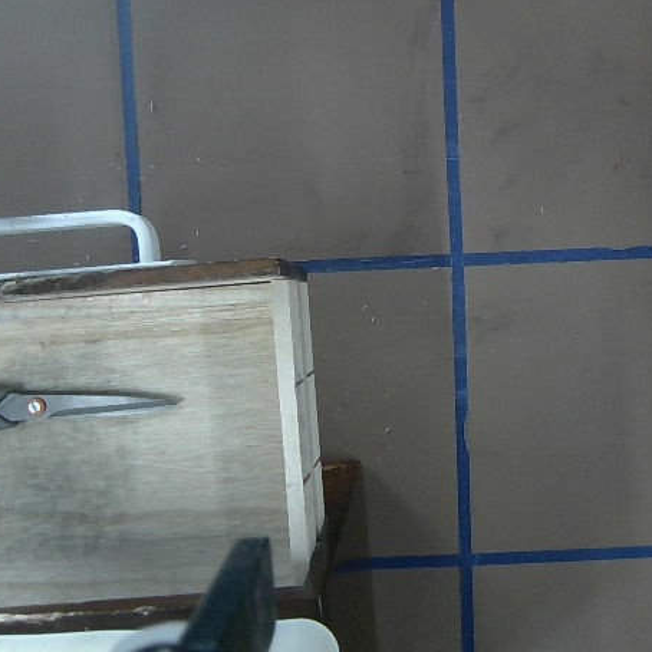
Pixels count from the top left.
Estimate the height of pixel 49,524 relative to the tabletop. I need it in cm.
It's 12.8 cm up.
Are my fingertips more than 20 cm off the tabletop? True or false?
true
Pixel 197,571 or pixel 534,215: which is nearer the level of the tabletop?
Pixel 534,215 is lower.
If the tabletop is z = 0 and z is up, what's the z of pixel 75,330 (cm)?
It's 11.7 cm up.
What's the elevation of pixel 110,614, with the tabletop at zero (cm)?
Its height is 17.0 cm.
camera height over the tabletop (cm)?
It's 51.4 cm up.
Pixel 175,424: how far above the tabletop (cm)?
Its height is 12.3 cm.
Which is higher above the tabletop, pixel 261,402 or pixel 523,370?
It's pixel 261,402.
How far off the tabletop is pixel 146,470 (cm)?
Its height is 12.5 cm.
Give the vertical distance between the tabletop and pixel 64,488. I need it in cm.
It's 12.6 cm up.
